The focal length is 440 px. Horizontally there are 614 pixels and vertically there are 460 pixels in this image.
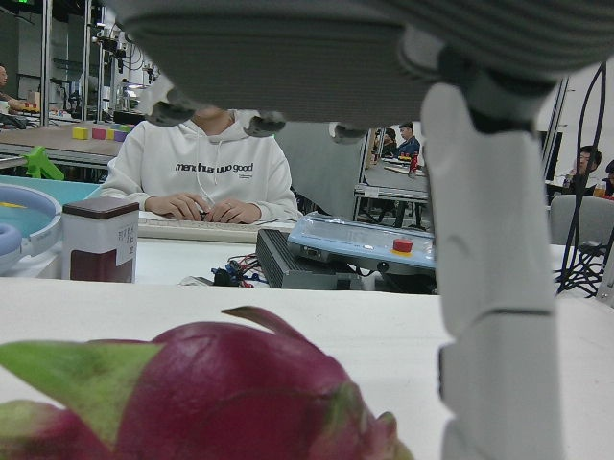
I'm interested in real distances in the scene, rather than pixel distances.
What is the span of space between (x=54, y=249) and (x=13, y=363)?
0.476m

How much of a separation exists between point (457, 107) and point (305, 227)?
0.687 meters

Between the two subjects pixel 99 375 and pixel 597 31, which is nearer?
pixel 597 31

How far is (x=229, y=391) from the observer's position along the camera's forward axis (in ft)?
0.461

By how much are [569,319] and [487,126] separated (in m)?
0.616

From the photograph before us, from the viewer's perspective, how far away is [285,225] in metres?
1.190

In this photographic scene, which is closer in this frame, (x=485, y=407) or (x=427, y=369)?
(x=485, y=407)

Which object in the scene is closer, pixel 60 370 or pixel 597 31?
pixel 597 31

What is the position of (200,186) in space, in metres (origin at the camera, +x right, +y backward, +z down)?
(-0.325, -1.341, -0.126)

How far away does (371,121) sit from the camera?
11.6cm

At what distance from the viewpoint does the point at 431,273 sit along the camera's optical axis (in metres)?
0.667

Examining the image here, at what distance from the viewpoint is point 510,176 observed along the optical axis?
0.232 feet

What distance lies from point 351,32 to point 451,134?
2.9 centimetres

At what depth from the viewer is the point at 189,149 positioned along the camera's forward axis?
1.359 meters

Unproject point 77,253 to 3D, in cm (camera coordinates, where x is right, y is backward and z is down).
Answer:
(-28.5, -54.5, 3.1)

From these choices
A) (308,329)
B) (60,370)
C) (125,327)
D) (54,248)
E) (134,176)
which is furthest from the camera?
(134,176)

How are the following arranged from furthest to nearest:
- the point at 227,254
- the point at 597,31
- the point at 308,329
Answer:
the point at 227,254 → the point at 308,329 → the point at 597,31

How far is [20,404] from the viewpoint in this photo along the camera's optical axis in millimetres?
177

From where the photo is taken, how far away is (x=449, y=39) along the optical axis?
0.234 ft

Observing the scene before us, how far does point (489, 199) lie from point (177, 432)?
0.383ft

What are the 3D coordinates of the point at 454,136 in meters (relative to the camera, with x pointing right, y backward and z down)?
(0.025, -0.076, -0.016)

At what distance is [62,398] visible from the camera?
142mm
